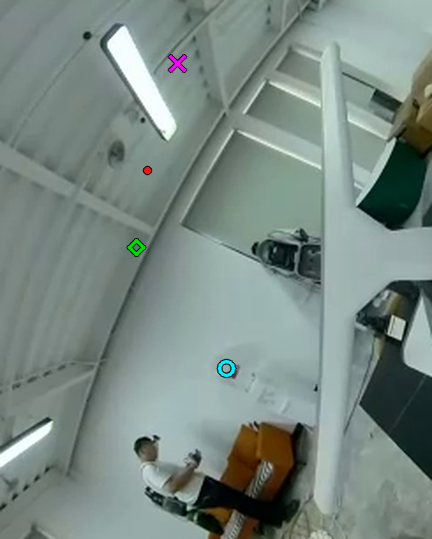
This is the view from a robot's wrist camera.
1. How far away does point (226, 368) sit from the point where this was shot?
2.85 m
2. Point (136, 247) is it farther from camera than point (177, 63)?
Yes
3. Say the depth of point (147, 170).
2.83 m
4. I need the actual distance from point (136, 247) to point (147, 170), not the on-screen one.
0.92 m
